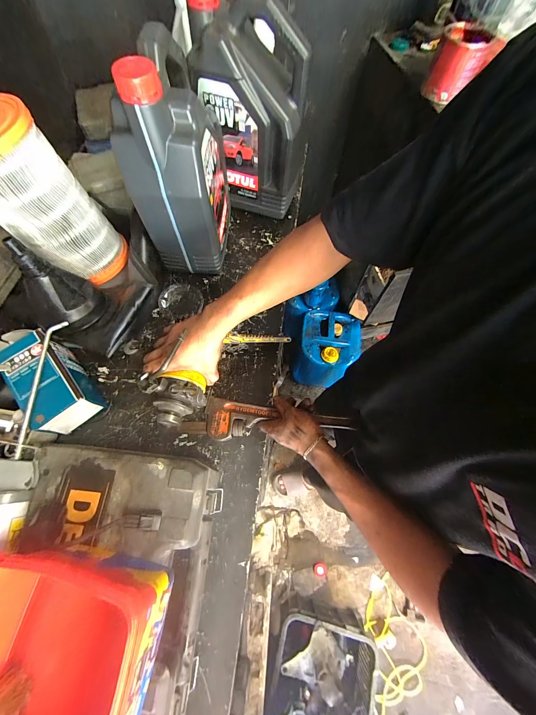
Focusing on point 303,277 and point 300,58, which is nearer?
point 303,277

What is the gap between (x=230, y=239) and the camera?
0.668m

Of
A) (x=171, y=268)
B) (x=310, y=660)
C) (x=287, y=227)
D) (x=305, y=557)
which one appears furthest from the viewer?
(x=305, y=557)

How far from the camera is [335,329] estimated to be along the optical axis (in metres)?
1.223

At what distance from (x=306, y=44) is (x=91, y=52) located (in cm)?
70.8

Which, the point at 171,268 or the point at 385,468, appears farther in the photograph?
the point at 171,268

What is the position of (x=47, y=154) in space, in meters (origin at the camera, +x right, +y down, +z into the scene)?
(-0.347, -0.319, 0.413)

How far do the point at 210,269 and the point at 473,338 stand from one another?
1.743ft

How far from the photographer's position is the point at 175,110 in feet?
1.212

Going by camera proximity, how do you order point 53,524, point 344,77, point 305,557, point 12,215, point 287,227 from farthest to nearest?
point 305,557
point 344,77
point 287,227
point 12,215
point 53,524

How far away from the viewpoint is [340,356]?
1168mm

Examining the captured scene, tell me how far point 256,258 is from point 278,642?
1.389 metres

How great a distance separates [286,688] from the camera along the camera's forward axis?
92.1 centimetres

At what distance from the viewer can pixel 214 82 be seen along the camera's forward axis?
18.54 inches

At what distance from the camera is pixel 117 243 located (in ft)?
1.886

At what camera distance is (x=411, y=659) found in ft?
3.535

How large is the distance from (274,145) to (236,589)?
31.99 inches

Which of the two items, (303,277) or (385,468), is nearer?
(385,468)

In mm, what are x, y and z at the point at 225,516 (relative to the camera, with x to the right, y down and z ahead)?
(-74, 273, 451)

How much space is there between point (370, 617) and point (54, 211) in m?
1.735

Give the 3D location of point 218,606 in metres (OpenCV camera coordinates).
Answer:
(-0.076, 0.385, 0.406)

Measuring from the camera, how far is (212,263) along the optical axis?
23.12 inches

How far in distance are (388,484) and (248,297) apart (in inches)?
12.64
